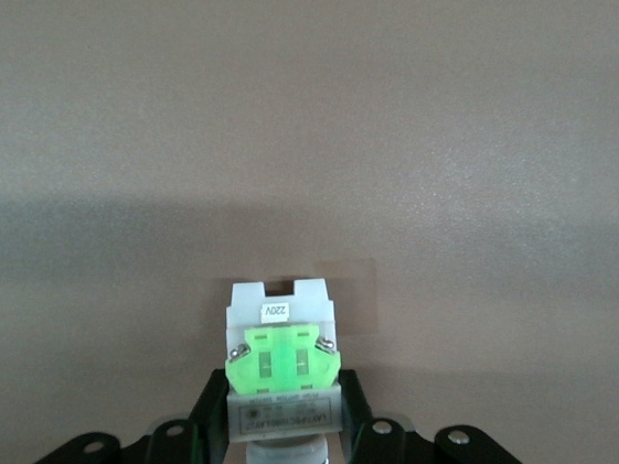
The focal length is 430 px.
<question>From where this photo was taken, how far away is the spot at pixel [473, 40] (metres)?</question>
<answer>0.161 metres</answer>
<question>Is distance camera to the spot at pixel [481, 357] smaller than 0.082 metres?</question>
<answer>no</answer>
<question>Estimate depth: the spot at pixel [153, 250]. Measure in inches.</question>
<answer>6.4 inches</answer>
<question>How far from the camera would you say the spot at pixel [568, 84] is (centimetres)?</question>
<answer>16.3 centimetres</answer>
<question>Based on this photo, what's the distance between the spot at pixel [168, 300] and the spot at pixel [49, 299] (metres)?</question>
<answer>0.046 metres</answer>
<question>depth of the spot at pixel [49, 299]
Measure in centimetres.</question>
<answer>16.3 centimetres</answer>
